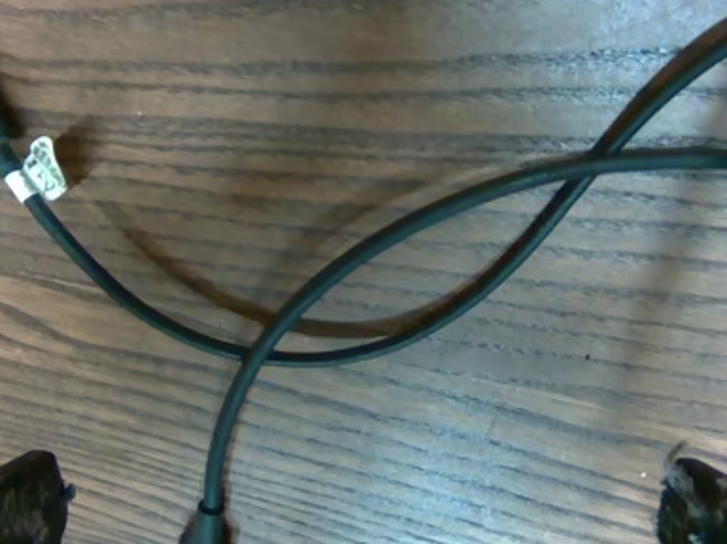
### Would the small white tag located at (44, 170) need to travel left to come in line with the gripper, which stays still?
No.

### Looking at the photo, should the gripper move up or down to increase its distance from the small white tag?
Down.

